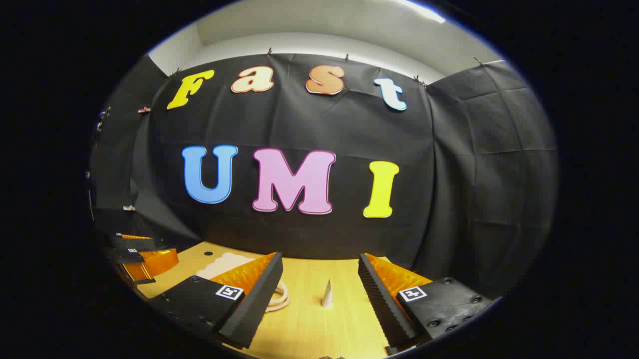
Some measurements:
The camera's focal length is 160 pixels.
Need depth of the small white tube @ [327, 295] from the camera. 0.379 m
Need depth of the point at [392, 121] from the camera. 0.744 m
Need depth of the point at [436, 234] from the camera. 0.716 m
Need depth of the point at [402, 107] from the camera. 0.760 m
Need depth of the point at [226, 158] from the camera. 0.635 m
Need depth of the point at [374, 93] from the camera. 0.732 m
